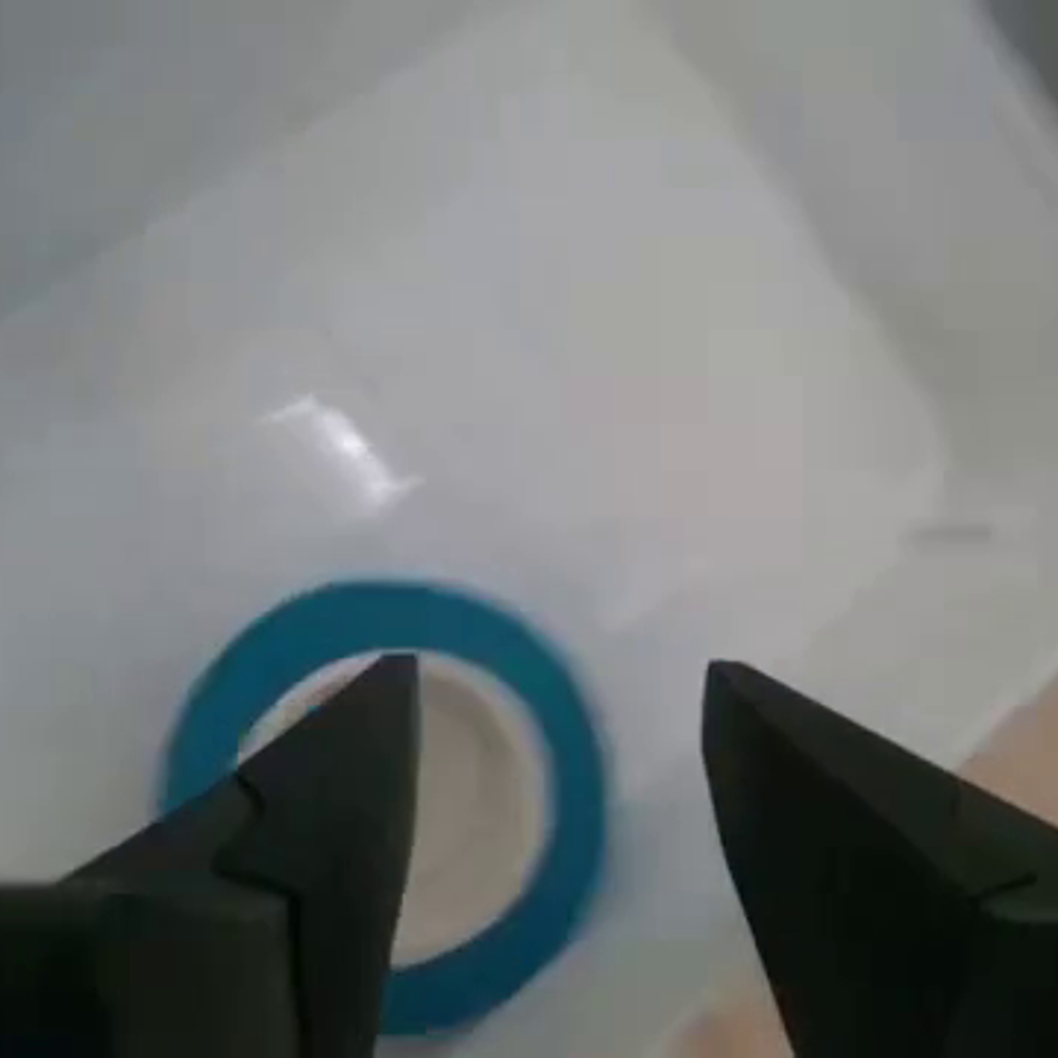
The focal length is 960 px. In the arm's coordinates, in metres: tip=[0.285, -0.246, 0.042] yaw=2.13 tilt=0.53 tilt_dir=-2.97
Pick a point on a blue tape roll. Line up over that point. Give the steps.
Blue tape roll: pixel (351, 618)
Where the gripper would land: (514, 687)
Gap right in the picture ≈ -0.023 m
Gap up in the picture ≈ 0.010 m
Picture right, in the arm's axes = (cos(yaw), sin(yaw)) = (cos(2.13), sin(2.13)) = (-0.531, 0.848)
Picture up, in the arm's axes = (-sin(yaw), cos(yaw)) = (-0.848, -0.531)
Move = gap right · picture right + gap up · picture up = -0.023 · (-0.531, 0.848) + 0.010 · (-0.848, -0.531) = (0.004, -0.025) m
Goal = tip + move = (0.285, -0.246) + (0.004, -0.025) = (0.289, -0.271) m
Distance to move = √(0.004² + (-0.025)²) = 0.025 m
Lined up before moving (within 0.02 m)? 0.025 ≥ 0.02, so no
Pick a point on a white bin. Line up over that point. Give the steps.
White bin: pixel (98, 318)
Where the gripper would land: (514, 687)
Gap right in the picture ≈ -0.062 m
Gap up in the picture ≈ 0.058 m
Picture right, in the arm's axes = (cos(yaw), sin(yaw)) = (cos(2.13), sin(2.13)) = (-0.531, 0.848)
Picture up, in the arm's axes = (-sin(yaw), cos(yaw)) = (-0.848, -0.531)
Move = gap right · picture right + gap up · picture up = -0.062 · (-0.531, 0.848) + 0.058 · (-0.848, -0.531) = (-0.016, -0.083) m
Goal = tip + move = (0.285, -0.246) + (-0.016, -0.083) = (0.269, -0.329) m
Distance to move = √((-0.016)² + (-0.083)²) = 0.085 m
Lined up before moving (within 0.02 m)? 0.085 ≥ 0.02, so no
